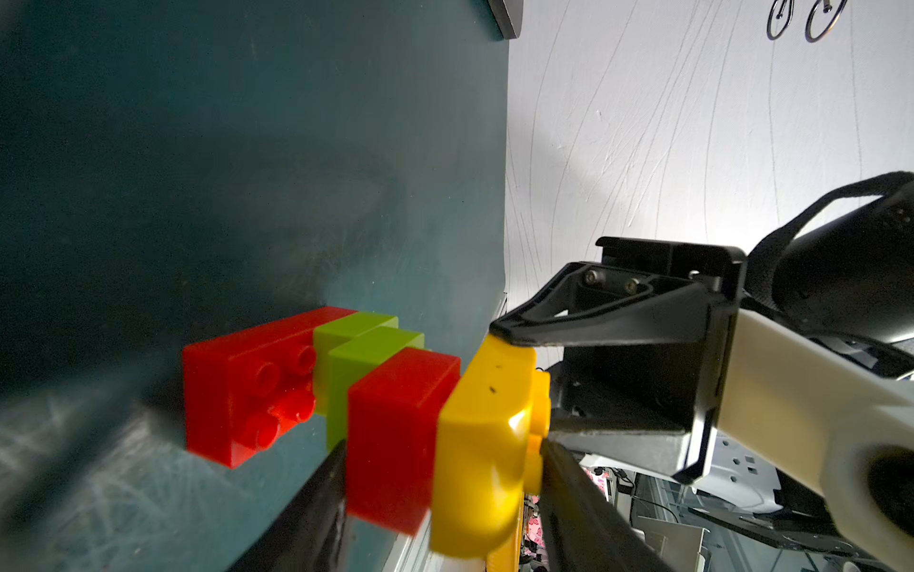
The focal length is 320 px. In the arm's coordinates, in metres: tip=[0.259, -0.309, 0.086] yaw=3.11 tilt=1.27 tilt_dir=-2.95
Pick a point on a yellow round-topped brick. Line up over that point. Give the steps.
Yellow round-topped brick: at (485, 445)
Spot straight below the gripper: (317, 423)
Error right in the picture ~ -0.018 m (measured in the arm's xy plane; from this camera angle, the point appears right of the landing spot)
Error up in the picture ~ 0.021 m (measured in the arm's xy plane; from this camera angle, the point appears below the landing spot)
Picture right, in the arm's axes = (cos(yaw), sin(yaw)) = (cos(3.11), sin(3.11)) = (-1.000, 0.032)
Picture up, in the arm's axes = (-sin(yaw), cos(yaw)) = (-0.032, -1.000)
Move = error right * picture right + error up * picture up = -0.018 * (-1.000, 0.032) + 0.021 * (-0.032, -1.000) = (0.017, -0.022) m
New position = tip + move = (0.259, -0.309) + (0.017, -0.022) = (0.276, -0.331) m
Distance to move = sqrt(0.017**2 + (-0.022)**2) = 0.028 m
Already lined up (within 0.02 m)? 0.028 >= 0.02, so no
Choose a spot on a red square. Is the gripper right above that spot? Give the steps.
Red square: at (395, 426)
Spot straight below the gripper: (317, 423)
Error right in the picture ~ -0.022 m (measured in the arm's xy plane; from this camera angle, the point appears right of the landing spot)
Error up in the picture ~ 0.024 m
Picture right, in the arm's axes = (cos(yaw), sin(yaw)) = (cos(3.11), sin(3.11)) = (-1.000, 0.032)
Picture up, in the arm's axes = (-sin(yaw), cos(yaw)) = (-0.032, -1.000)
Move = error right * picture right + error up * picture up = -0.022 * (-1.000, 0.032) + 0.024 * (-0.032, -1.000) = (0.021, -0.025) m
New position = tip + move = (0.259, -0.309) + (0.021, -0.025) = (0.280, -0.334) m
Distance to move = sqrt(0.021**2 + (-0.025)**2) = 0.033 m
Lined up (within 0.02 m)? 0.033 >= 0.02, so no
